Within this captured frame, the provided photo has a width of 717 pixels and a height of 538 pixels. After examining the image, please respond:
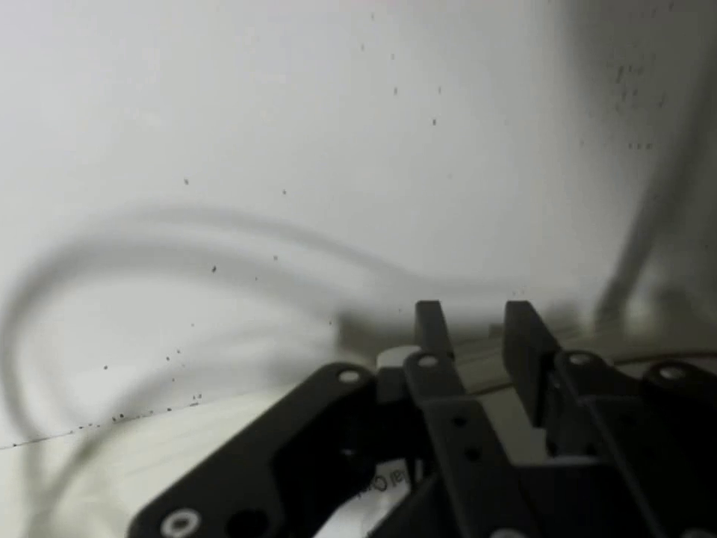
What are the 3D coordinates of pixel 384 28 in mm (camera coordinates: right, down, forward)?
(9, -83, 190)

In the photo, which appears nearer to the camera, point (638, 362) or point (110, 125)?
point (110, 125)

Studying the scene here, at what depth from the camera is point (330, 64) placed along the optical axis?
0.618 ft

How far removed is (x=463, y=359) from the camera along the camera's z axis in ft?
0.826

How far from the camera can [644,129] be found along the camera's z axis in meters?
0.246

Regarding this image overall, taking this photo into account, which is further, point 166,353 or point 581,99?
point 581,99

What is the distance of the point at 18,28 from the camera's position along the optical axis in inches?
6.16

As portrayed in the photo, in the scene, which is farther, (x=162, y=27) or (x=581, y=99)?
(x=581, y=99)

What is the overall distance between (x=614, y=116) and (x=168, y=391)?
219 mm

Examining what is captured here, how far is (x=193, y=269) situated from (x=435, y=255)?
0.098m

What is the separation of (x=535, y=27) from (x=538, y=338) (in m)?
0.133

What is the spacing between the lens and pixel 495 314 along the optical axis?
25.7 cm

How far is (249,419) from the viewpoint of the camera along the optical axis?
220 mm

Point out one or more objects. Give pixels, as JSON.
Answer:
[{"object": "display", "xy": [383, 482]}]

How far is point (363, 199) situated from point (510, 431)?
4.53 inches

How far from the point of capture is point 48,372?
19.4 centimetres

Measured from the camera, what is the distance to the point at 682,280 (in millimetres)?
295

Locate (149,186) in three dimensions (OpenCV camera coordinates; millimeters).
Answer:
(-68, -27, 183)
